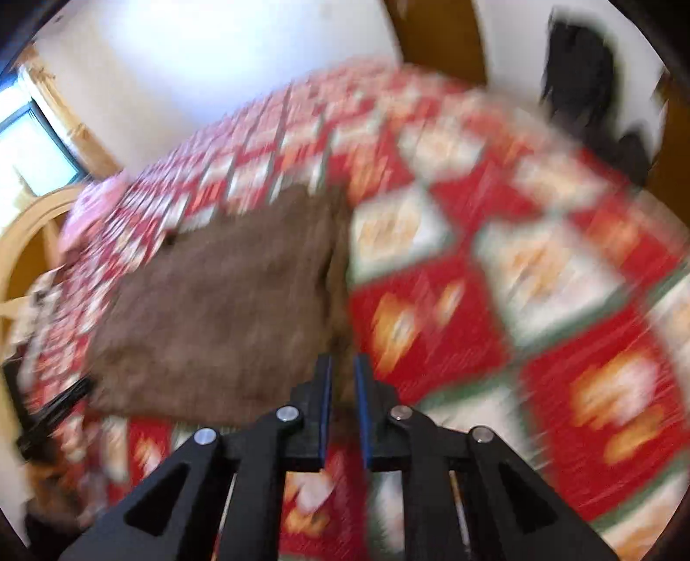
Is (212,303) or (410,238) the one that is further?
(212,303)

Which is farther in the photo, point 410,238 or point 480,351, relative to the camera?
point 410,238

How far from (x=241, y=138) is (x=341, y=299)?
24.64 inches

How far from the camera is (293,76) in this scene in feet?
5.232

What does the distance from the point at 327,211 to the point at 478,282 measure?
15.1 centimetres

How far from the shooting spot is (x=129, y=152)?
5.007ft

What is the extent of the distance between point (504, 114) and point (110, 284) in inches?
32.05

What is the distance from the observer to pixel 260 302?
0.211 metres

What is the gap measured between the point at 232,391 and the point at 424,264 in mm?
165

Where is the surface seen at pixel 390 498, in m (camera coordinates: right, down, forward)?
(0.024, 0.108, 0.099)

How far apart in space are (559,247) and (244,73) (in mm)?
2243

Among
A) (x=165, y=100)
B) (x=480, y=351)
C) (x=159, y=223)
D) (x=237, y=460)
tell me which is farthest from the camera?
(x=165, y=100)

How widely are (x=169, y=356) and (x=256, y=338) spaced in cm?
11.6

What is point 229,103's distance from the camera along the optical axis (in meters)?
1.618

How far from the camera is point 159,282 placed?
303 mm

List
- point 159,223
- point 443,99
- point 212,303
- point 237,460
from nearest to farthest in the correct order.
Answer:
point 237,460 → point 212,303 → point 443,99 → point 159,223

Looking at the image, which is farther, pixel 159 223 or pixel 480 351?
pixel 159 223

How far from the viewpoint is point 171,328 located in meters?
0.241

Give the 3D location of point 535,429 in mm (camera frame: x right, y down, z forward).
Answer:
(91, 68, 87)

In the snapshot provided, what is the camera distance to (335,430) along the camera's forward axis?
0.426ft

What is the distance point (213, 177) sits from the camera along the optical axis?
46.5 cm

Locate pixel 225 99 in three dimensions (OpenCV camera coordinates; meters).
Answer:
(-0.909, -1.432, 1.580)

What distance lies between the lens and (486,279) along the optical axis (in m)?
0.148
